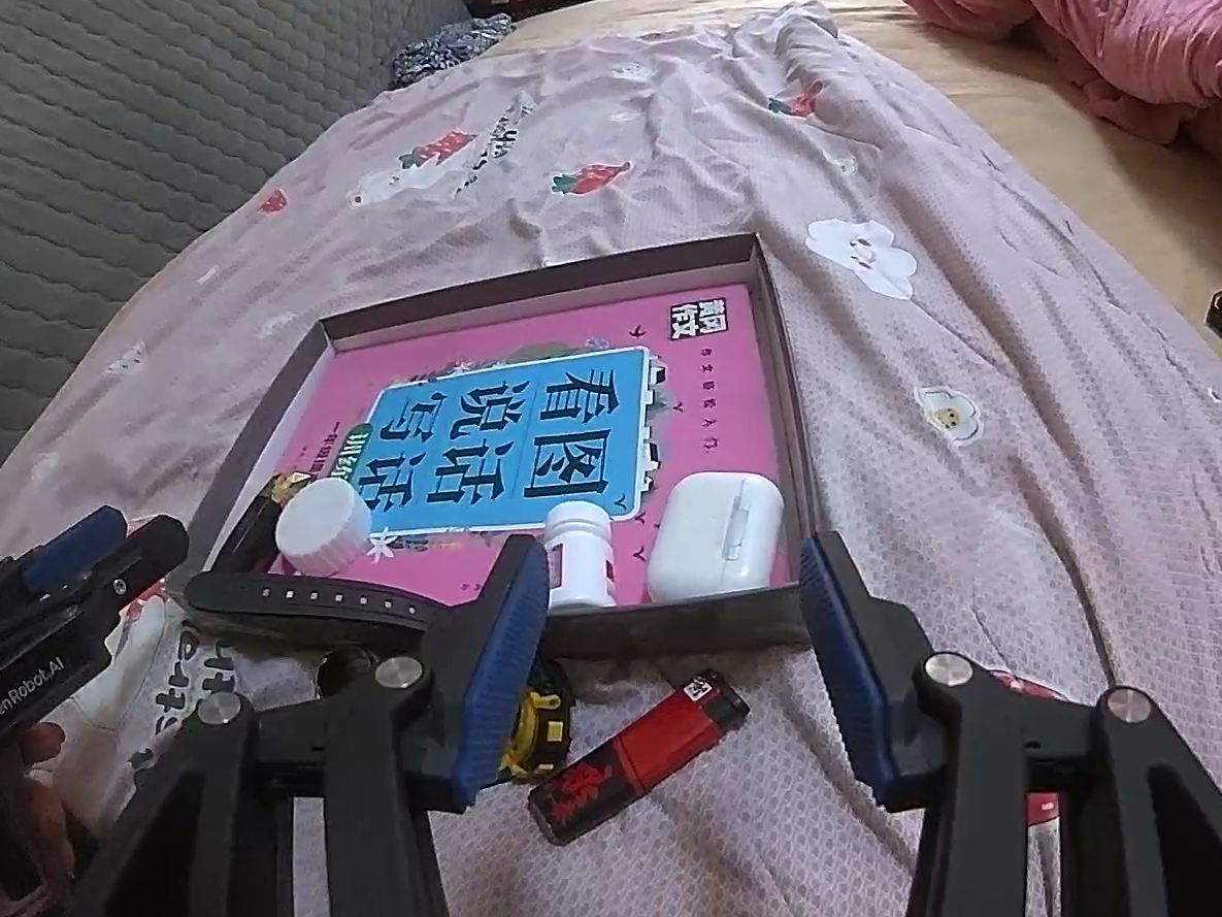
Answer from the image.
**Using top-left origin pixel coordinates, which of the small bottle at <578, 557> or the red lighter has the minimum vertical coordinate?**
the small bottle

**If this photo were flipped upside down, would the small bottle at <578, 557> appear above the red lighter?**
no

